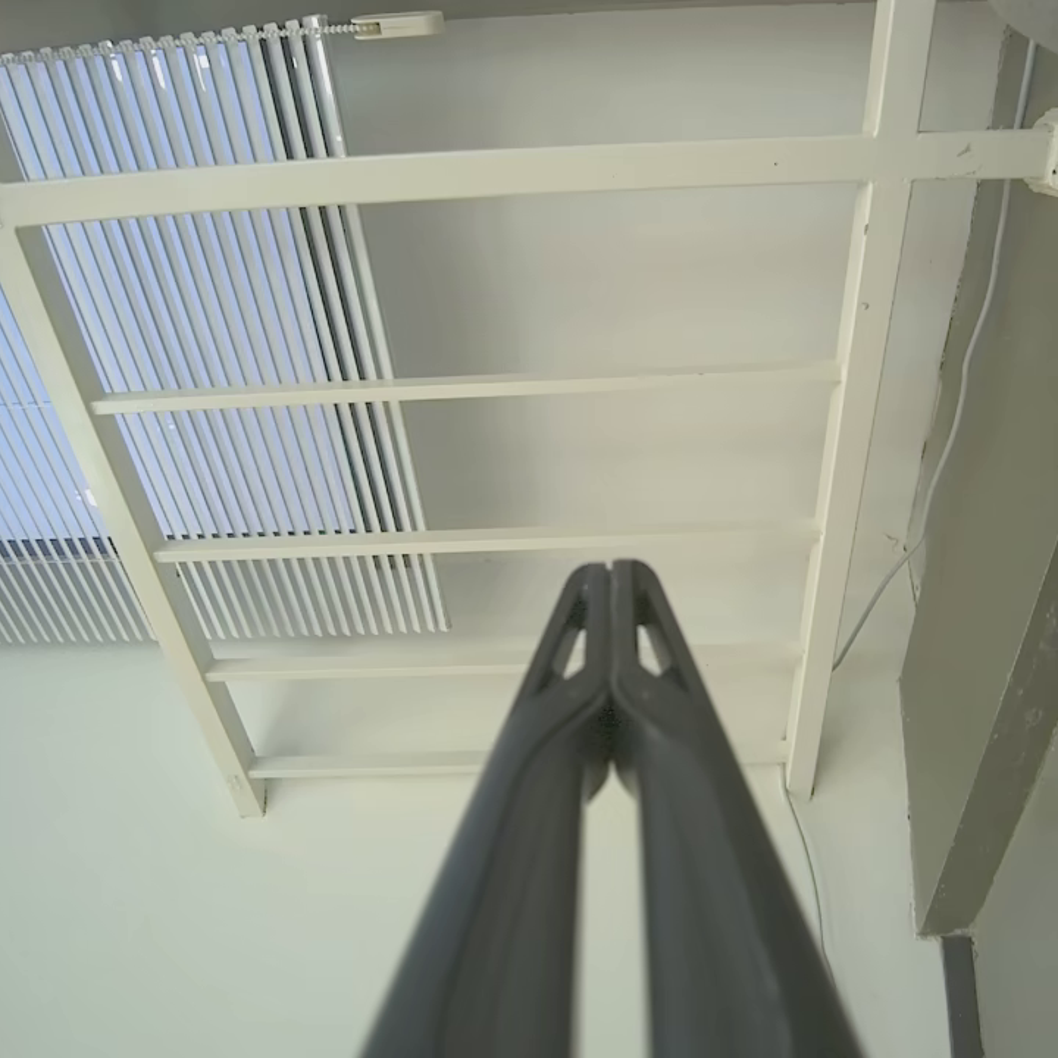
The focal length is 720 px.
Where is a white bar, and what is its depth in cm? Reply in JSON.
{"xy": [466, 387], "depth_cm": 76.3}
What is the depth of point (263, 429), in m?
0.974
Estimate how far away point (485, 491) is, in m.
1.118
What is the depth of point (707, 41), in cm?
81.3
